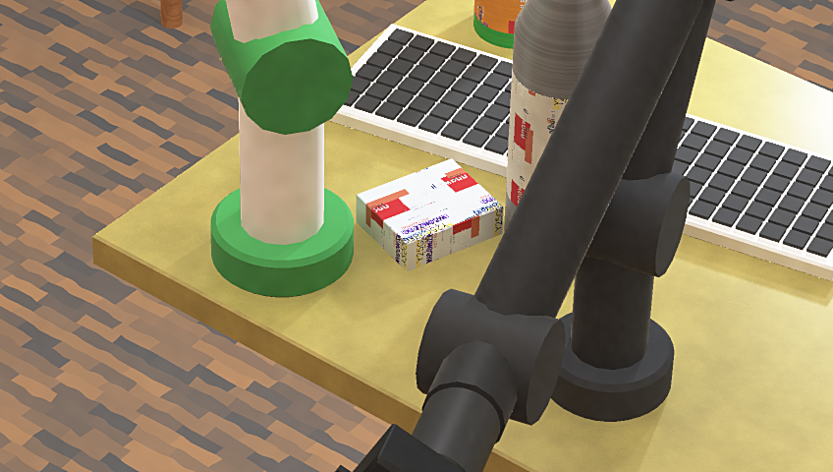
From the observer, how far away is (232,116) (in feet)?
12.181

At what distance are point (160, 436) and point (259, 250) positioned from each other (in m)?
1.098

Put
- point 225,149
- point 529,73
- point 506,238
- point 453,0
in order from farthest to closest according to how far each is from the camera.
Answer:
point 453,0, point 225,149, point 529,73, point 506,238

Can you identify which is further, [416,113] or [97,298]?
[97,298]

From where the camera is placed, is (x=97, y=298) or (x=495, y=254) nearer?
(x=495, y=254)

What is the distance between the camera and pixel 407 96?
237.1 cm

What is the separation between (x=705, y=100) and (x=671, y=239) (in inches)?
15.39

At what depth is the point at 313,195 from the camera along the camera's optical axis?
2179 millimetres

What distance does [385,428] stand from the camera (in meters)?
3.271

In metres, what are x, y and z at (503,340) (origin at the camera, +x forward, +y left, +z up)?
(1.916, -0.056, -0.067)

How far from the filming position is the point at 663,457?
2.074m

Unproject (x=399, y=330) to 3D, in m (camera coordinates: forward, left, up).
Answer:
(2.174, 0.012, -0.069)

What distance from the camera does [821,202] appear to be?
2277 mm

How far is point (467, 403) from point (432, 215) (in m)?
0.390

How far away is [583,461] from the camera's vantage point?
81.48 inches

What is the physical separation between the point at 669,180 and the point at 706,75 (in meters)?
0.435

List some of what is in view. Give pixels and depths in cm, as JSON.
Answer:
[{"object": "box", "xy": [429, 214], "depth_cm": 223.7}]

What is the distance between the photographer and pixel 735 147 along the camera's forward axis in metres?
2.329
